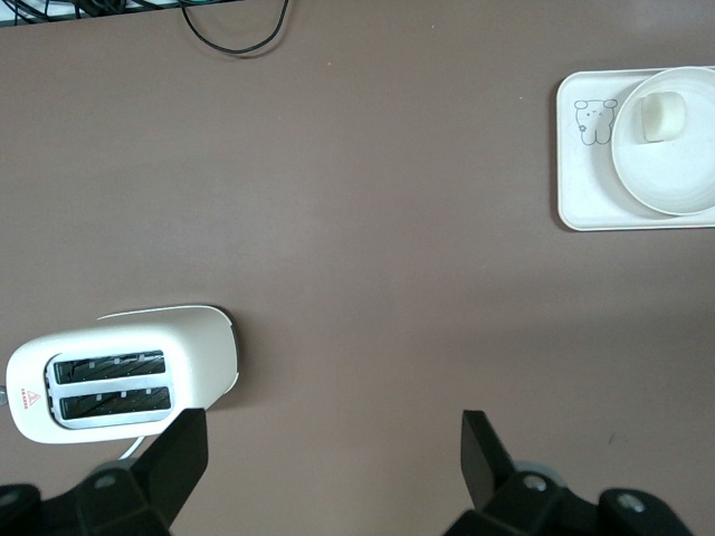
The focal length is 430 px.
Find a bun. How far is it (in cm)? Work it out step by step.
Position in the image: (660, 116)
Edge pixels: (664, 92), (664, 141)
Apparent size = 141 - 92 = 49 px
Real size: about 6.4 cm
Distance = focal length * real size / apparent size = 430 * 6.4 / 49 = 56.2 cm
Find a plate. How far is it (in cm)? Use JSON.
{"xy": [682, 178], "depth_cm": 59.7}
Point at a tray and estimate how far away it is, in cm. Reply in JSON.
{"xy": [580, 189], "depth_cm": 60.7}
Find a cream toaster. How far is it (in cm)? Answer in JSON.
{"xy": [123, 373], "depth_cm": 52.4}
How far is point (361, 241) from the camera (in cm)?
62.7
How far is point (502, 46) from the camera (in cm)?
60.9
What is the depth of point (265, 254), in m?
0.632
